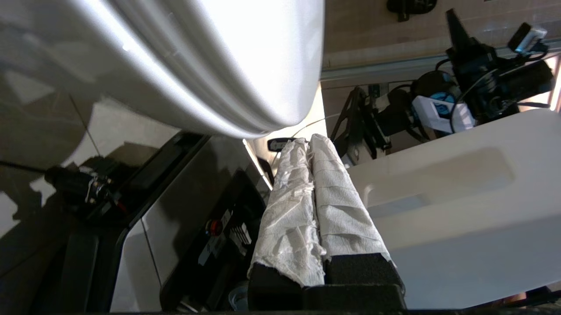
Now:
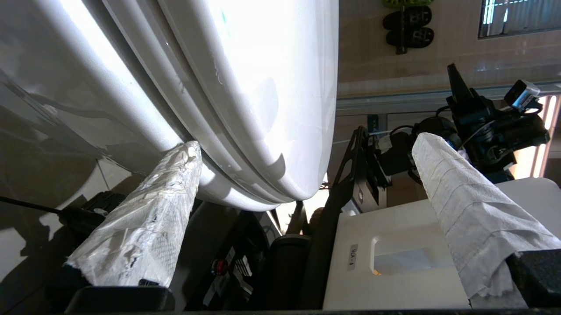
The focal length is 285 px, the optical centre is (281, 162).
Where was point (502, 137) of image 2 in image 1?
[505, 87]
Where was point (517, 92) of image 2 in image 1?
[521, 35]
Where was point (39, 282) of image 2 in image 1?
[35, 247]
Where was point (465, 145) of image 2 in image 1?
[465, 97]
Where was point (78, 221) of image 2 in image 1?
[64, 180]
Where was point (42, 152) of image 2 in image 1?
[26, 116]
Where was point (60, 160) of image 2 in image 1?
[47, 126]
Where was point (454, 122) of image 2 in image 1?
[454, 75]
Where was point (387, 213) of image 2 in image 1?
[380, 162]
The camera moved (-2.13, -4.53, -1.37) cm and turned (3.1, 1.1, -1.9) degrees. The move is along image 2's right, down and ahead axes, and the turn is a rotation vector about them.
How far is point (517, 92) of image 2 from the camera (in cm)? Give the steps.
In image 1: (521, 35)
Lens distortion: small
Without the rotation = (521, 35) rotated by (-3.1, -1.1, 1.9) degrees = (511, 62)
Parallax in y = 62 - 92 = -30 px
Pixels from centre = 62 - 162 = -100 px
Depth = (focal length · move down - pixels from centre · move ahead) / parallax = (285 · (-4.53) - (-100) · (-1.37)) / (-30) = (-1291.05 - 137) / (-30) = -1428.05 / (-30) = 47.6 cm
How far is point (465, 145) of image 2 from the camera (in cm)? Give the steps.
In image 1: (465, 97)
Lens distortion: small
Without the rotation = (465, 97) rotated by (-3.1, -1.1, 1.9) degrees = (457, 120)
Parallax in y = 120 - 145 = -25 px
Pixels from centre = 120 - 162 = -42 px
Depth = (focal length · move down - pixels from centre · move ahead) / parallax = (285 · (-4.53) - (-42) · (-1.37)) / (-25) = (-1291.05 - 57.54) / (-25) = -1348.59 / (-25) = 53.9 cm
